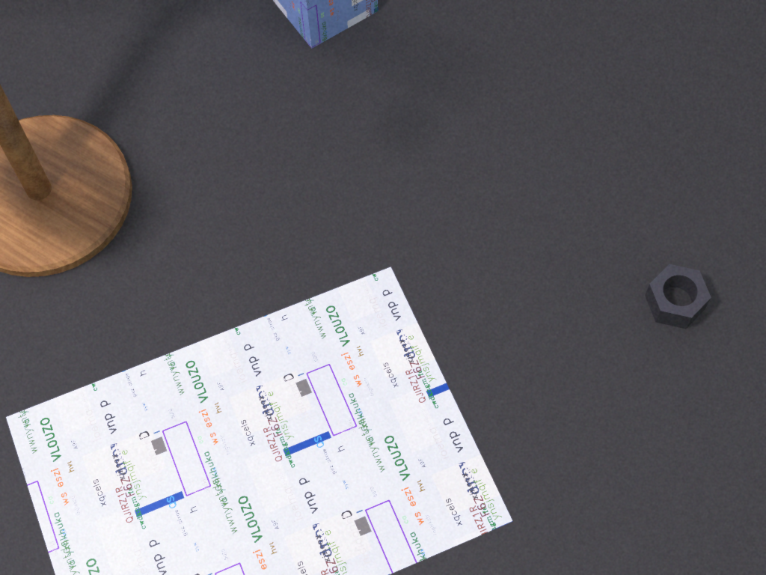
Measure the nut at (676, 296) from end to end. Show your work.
True size ≈ 4.7 cm
Opposite edges: (654, 319), (700, 273)
Size in pixels = √((700 - 654)² + (319 - 273)²) = 65 px
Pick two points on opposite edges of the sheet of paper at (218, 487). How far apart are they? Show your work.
True size ≈ 29.6 cm
Opposite edges: (49, 553), (452, 396)
Size in pixels = √((452 - 49)² + (553 - 396)²) = 433 px
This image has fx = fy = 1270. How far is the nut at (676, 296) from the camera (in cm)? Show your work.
Depth = focal length · true size / size in pixels = 1270 · 4.7 / 65 = 91.8 cm
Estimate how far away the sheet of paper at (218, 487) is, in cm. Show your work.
Depth = focal length · true size / size in pixels = 1270 · 29.6 / 433 = 86.8 cm
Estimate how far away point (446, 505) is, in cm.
86.8
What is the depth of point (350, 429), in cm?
89.3
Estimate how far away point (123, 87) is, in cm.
102.0
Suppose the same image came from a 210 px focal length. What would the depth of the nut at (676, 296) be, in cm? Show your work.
Depth = focal length · true size / size in pixels = 210 · 4.7 / 65 = 15.2 cm
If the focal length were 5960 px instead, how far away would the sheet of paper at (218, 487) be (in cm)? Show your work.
Depth = focal length · true size / size in pixels = 5960 · 29.6 / 433 = 407.4 cm
